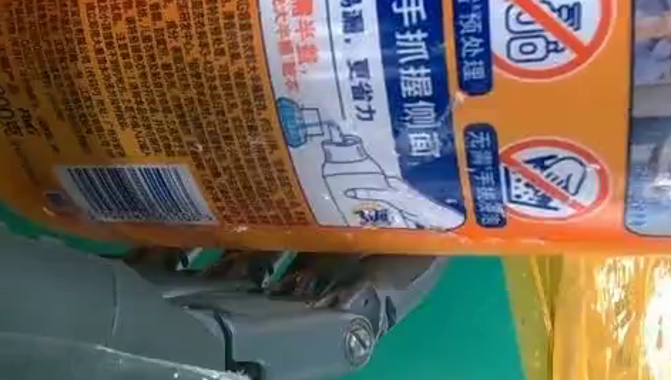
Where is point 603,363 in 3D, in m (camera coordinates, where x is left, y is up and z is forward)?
(-0.144, -0.094, 0.344)

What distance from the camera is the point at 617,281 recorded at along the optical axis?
329 mm

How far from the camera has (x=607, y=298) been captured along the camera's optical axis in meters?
0.329

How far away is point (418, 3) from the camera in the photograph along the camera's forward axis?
0.083 meters

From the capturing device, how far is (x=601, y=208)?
0.094 m

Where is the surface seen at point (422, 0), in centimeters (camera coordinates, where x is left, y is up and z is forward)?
(-1.2, 2.6, 8.2)

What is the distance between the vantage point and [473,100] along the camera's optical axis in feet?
0.286

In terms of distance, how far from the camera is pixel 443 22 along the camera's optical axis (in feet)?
0.271

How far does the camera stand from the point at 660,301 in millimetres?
352

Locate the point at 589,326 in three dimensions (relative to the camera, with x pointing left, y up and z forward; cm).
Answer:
(-13.0, -7.0, 32.7)

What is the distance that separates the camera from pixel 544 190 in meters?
0.094

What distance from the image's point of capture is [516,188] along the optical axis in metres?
0.095
